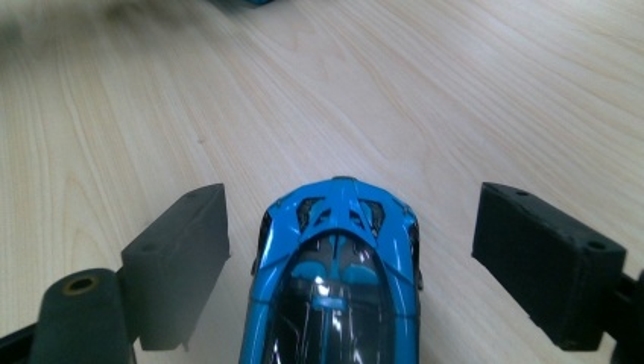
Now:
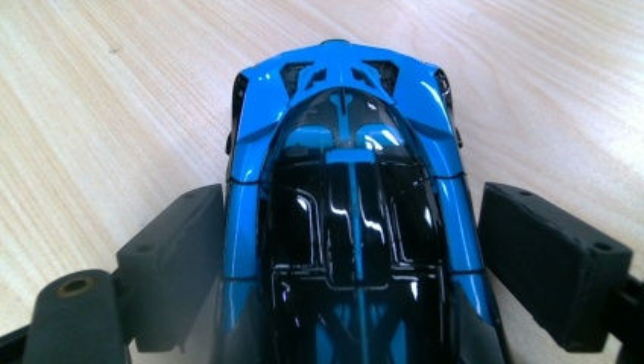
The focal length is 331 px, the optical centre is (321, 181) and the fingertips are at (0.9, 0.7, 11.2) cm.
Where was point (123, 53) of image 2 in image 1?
[206, 144]
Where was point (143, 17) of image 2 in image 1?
[224, 115]
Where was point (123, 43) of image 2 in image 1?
[208, 135]
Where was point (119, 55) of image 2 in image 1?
[203, 145]
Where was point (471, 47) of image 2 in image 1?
[471, 172]
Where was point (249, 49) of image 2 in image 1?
[296, 153]
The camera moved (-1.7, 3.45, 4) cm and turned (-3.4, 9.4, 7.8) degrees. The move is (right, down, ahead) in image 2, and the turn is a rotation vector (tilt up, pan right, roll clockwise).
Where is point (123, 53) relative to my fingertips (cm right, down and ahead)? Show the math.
Same point in image 1: (206, 144)
Lens distortion: small
Corrected for the turn = (206, 144) rotated by (3.4, -9.4, -7.8) degrees = (134, 142)
Disparity in y = 142 − 53 = 89 px
Pixels from centre = 142 − 181 = -39 px
Depth = (focal length × move down − pixels from centre × move ahead) ÷ disparity = (331 × 3.45 − (-39) × 4) ÷ 89 = (1141.95 − (-156)) ÷ 89 = 1297.95 ÷ 89 = 14.6 cm
Right of the camera = (x − centre x) × depth ÷ focal length = (123 − 321) × 14.6 ÷ 331 = -8.7 cm
Down from the camera = (y − centre y) × depth ÷ focal length = (53 − 181) × 14.6 ÷ 331 = -5.6 cm
From the fingertips = (right, down, depth) − fingertips = (-8.7, -5.6, 14.6) − (0.9, 0.7, 11.2) = (-9.6, -6.3, 3.4) cm
Between the fingers? no
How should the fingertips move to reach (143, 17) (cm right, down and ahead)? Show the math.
Same point in image 1: (224, 115)
Lens distortion: small
Corrected for the turn = (224, 115) rotated by (3.4, -9.4, -7.8) degrees = (149, 108)
Disparity in y = 108 − 17 = 91 px
Pixels from centre = 108 − 181 = -73 px
Depth = (focal length × move down − pixels from centre × move ahead) ÷ disparity = (331 × 3.45 − (-73) × 4) ÷ 91 = (1141.95 − (-292)) ÷ 91 = 1433.95 ÷ 91 = 15.8 cm
Right of the camera = (x − centre x) × depth ÷ focal length = (143 − 321) × 15.8 ÷ 331 = -8.5 cm
Down from the camera = (y − centre y) × depth ÷ focal length = (17 − 181) × 15.8 ÷ 331 = -7.8 cm
From the fingertips = (right, down, depth) − fingertips = (-8.5, -7.8, 15.8) − (0.9, 0.7, 11.2) = (-9.4, -8.5, 4.6) cm
Between the fingers? no
